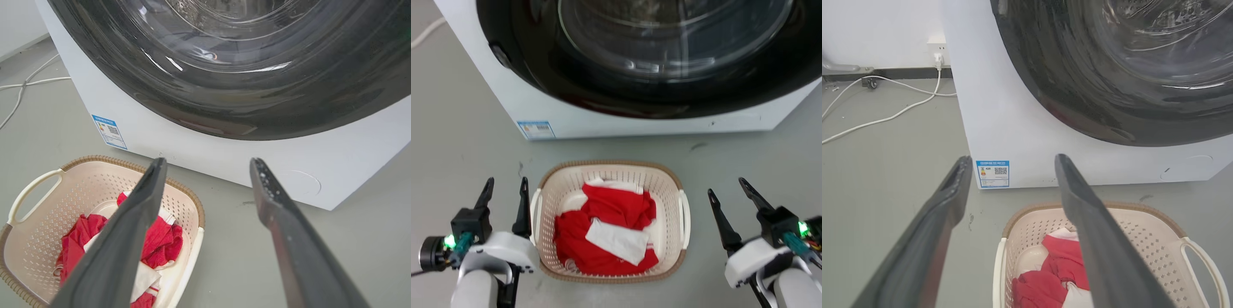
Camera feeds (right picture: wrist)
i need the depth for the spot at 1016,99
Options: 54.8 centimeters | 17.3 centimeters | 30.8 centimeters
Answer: 30.8 centimeters
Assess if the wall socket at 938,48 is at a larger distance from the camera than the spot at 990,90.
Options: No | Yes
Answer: Yes
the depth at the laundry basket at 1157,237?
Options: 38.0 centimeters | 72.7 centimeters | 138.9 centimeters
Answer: 38.0 centimeters
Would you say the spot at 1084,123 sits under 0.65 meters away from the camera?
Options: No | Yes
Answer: Yes
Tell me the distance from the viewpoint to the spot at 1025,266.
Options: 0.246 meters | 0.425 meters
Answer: 0.425 meters
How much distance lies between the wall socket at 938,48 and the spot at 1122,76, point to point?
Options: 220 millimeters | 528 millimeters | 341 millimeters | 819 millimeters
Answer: 819 millimeters
